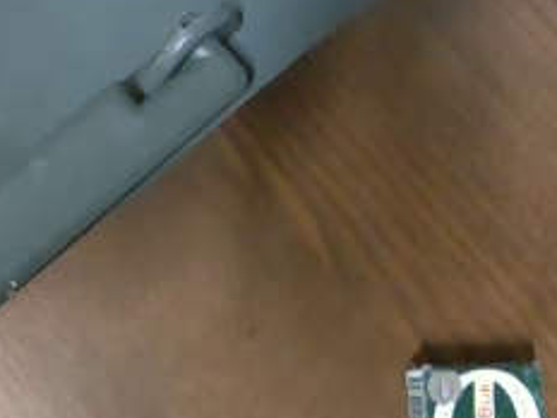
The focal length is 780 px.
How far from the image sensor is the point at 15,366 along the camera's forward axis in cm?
36.7

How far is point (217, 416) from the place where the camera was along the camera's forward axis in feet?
1.283

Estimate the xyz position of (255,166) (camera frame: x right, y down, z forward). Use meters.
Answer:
(-0.014, -0.022, 0.422)

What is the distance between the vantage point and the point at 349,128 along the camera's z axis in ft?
1.450

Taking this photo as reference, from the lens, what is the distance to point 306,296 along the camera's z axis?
41.7cm

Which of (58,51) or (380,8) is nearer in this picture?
(58,51)

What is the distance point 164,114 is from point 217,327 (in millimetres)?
285

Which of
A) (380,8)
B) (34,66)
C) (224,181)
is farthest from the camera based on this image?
(380,8)

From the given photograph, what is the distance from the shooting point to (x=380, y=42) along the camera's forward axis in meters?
0.457

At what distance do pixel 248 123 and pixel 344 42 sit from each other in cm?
7.4

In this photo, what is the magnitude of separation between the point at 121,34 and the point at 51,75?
0.041 meters

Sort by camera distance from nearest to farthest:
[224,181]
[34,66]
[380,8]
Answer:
[34,66] → [224,181] → [380,8]

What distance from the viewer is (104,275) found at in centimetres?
38.8

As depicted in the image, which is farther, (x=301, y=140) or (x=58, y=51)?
(x=301, y=140)

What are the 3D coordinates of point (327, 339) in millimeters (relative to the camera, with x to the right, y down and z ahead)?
(24, 69, 416)

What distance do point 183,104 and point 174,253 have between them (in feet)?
0.920

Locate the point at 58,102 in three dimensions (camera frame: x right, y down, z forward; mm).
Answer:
(-106, -52, 367)

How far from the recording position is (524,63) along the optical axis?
0.481 metres

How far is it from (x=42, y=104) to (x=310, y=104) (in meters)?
0.149

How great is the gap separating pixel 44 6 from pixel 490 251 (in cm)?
27.2

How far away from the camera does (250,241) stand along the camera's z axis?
0.413 m

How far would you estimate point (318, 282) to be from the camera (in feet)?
1.378

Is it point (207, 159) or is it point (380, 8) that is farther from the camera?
point (380, 8)
